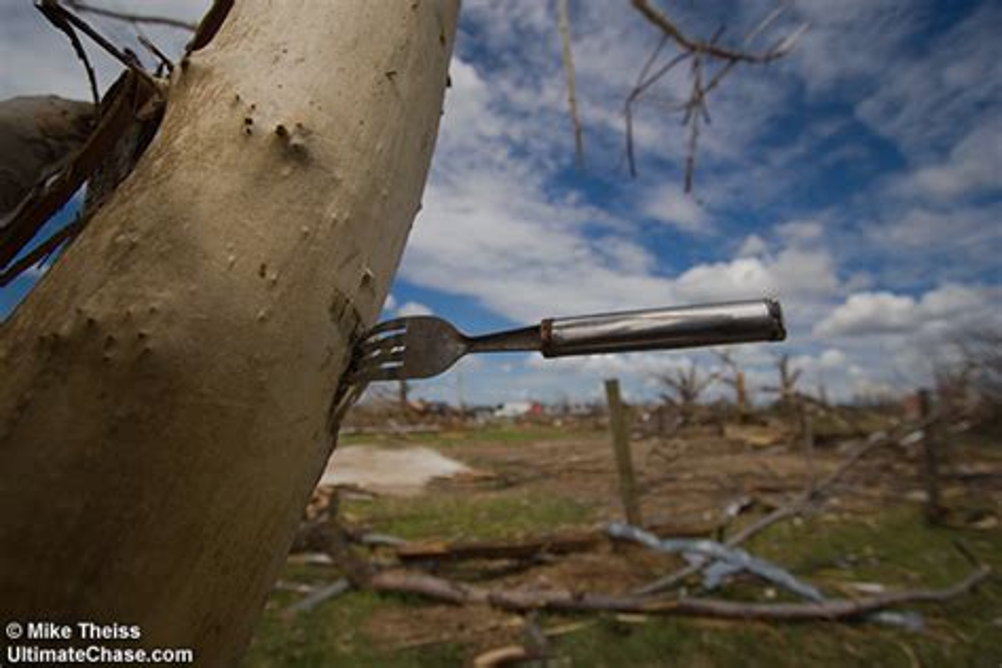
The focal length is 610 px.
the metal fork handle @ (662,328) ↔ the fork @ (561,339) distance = 4.1 cm.
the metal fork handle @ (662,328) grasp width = 1.5 cm.
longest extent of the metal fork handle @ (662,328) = 9.6 cm.
